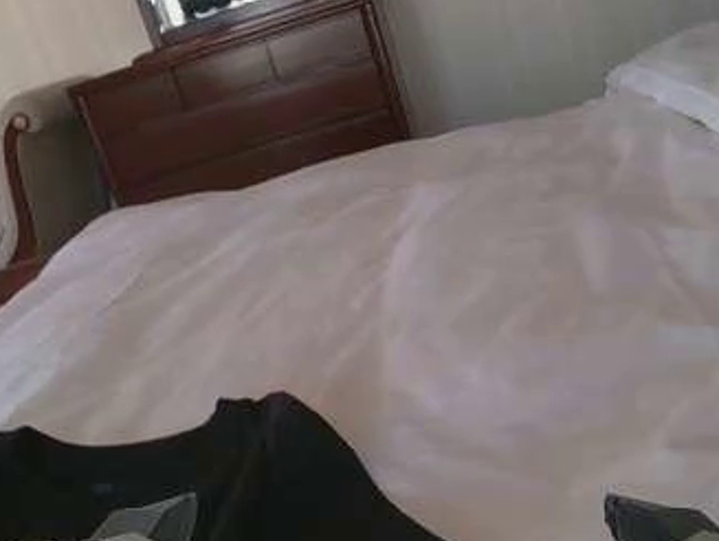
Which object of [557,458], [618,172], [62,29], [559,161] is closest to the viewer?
[557,458]

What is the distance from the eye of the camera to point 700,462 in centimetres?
46.2

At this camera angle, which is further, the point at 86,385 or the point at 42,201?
the point at 42,201

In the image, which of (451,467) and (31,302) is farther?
(31,302)

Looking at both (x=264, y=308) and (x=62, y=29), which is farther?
(x=62, y=29)

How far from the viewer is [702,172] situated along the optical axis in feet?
3.01

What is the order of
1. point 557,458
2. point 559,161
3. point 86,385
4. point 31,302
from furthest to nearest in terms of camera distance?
point 31,302 → point 559,161 → point 86,385 → point 557,458

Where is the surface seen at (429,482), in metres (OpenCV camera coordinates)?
(0.046, 0.139, 0.557)

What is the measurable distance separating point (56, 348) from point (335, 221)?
40.2 cm

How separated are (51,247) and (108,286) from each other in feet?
7.12

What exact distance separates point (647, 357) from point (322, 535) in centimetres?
26.6

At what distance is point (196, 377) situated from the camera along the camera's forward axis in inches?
31.90

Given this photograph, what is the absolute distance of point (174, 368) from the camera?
0.85 metres

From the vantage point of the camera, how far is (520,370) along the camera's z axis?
647 mm

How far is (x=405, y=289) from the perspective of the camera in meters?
0.86

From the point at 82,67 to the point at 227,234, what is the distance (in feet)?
8.61

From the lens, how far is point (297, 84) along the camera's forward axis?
3080 mm

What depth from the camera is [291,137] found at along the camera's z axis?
123.53 inches

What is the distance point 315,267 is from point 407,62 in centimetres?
261.4

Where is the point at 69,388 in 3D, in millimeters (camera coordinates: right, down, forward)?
(-295, 120, 870)

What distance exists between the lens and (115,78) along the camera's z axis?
10.254ft

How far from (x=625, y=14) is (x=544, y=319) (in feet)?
9.74

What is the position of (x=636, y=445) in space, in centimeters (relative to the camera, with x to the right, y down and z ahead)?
(16.6, 10.5, 51.2)
